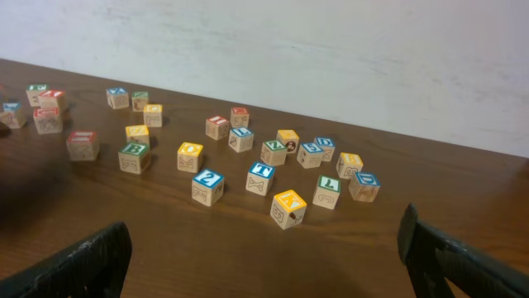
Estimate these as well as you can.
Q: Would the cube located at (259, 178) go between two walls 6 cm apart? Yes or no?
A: Yes
